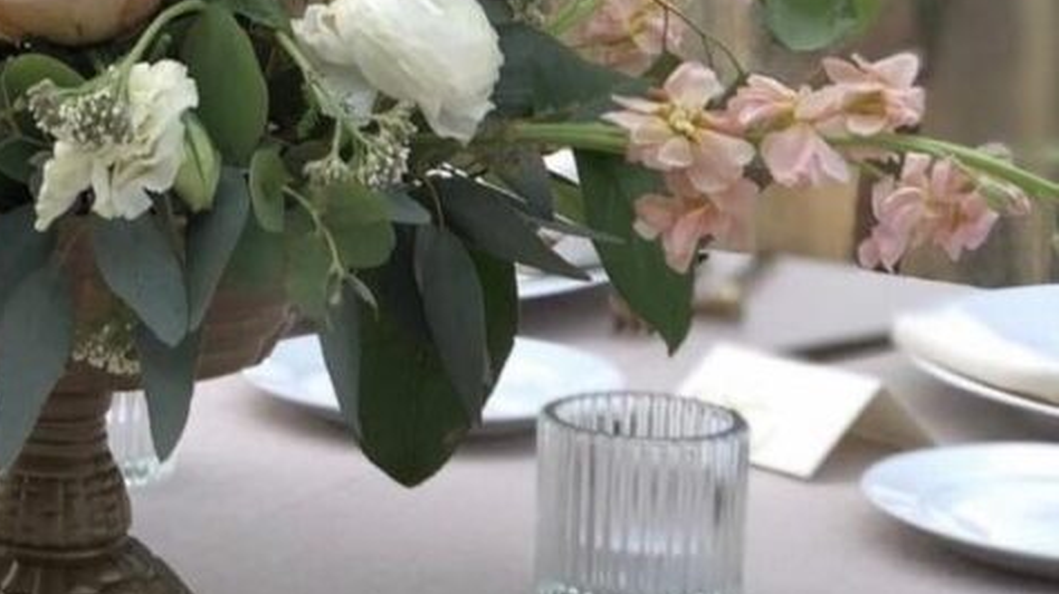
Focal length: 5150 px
Operator: The place card seen at (800,407) and point (255,65): distance?
[a] 2 feet [b] 3 feet
Robot: a
Operator: Let me know the depth of the white dinner plate seen at (506,400).
[a] 6 feet [b] 4 feet
Robot: a
Operator: Pick the farther one: the place card seen at (800,407) or point (423,103).
[a] point (423,103) [b] the place card seen at (800,407)
Robot: b
